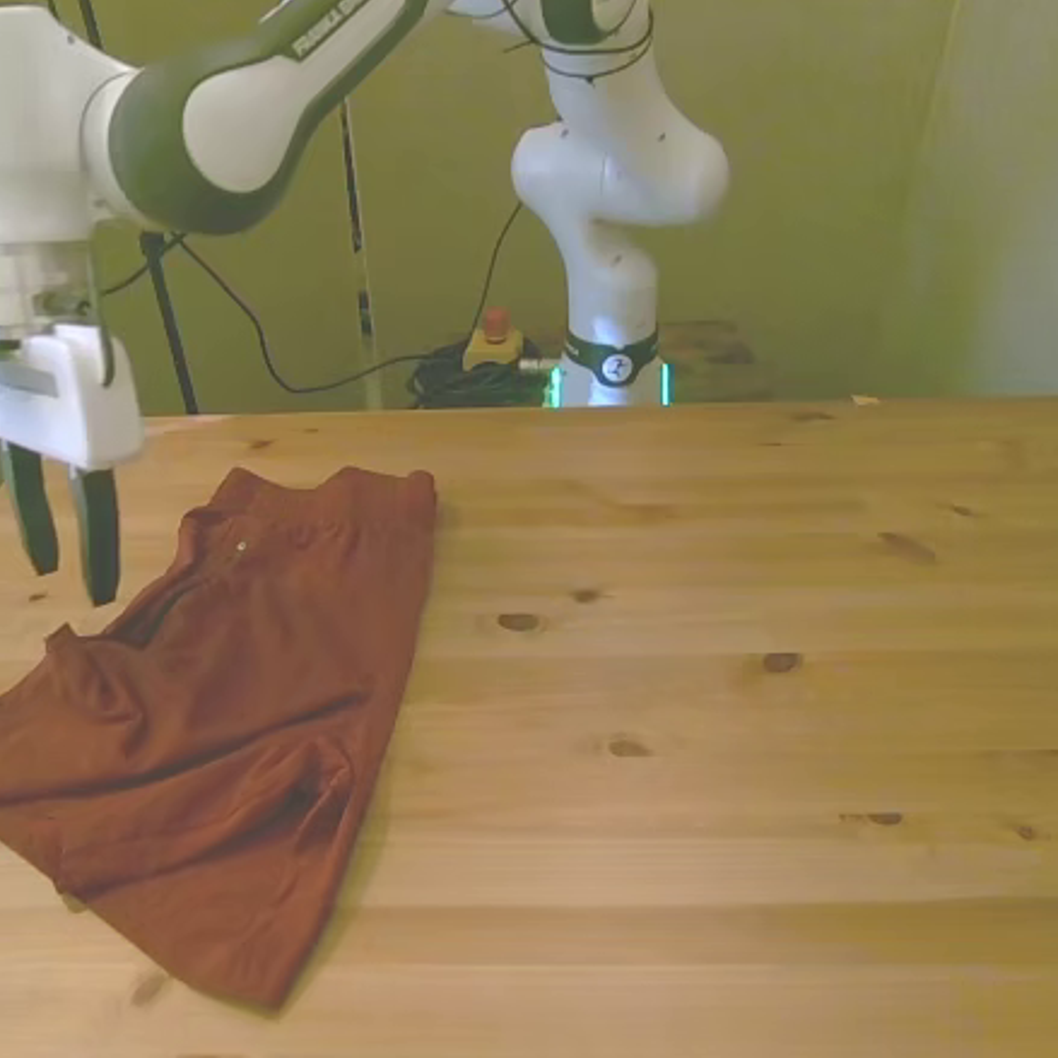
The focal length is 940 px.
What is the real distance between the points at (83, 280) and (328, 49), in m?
0.202
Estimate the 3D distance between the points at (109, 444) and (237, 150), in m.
0.178
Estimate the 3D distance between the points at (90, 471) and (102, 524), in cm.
3.9
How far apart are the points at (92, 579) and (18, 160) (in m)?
0.251
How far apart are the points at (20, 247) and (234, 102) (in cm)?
14.8
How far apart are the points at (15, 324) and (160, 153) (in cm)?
13.4
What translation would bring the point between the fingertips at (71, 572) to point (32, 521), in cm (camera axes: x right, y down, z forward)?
-3.3, -3.3, 1.5
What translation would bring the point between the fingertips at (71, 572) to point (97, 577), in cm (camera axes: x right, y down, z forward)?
3.3, -0.1, -3.8
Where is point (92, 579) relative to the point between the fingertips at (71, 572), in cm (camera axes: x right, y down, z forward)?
3.1, 0.1, -4.0
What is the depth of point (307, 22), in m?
0.547
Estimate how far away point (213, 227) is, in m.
0.535
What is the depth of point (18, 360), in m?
0.567
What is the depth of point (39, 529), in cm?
64.9
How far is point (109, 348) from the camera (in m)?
0.514
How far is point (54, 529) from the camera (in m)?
0.656
